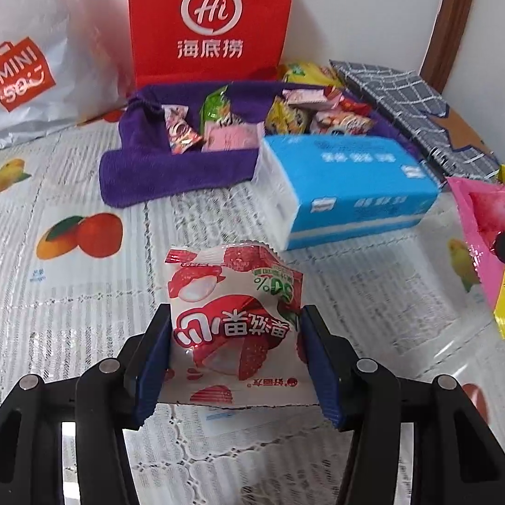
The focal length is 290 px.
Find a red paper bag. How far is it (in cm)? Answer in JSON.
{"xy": [210, 3], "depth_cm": 28.9}
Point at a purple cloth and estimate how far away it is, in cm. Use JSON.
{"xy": [143, 170], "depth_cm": 23.4}
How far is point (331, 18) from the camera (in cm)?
41.7
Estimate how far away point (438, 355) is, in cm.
16.3
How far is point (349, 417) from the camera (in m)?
0.061
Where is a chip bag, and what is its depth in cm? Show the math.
Pixel: (236, 302)
Edge pixels: (171, 327), (298, 323)
Size in pixels = sqrt((298 - 171)**2 + (327 - 323)**2) = 127 px
Real size ~ 4.9 cm
Depth = focal length * real size / size in pixels = 290 * 4.9 / 127 = 11.2 cm
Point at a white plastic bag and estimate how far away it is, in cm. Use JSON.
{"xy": [29, 70], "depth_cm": 25.0}
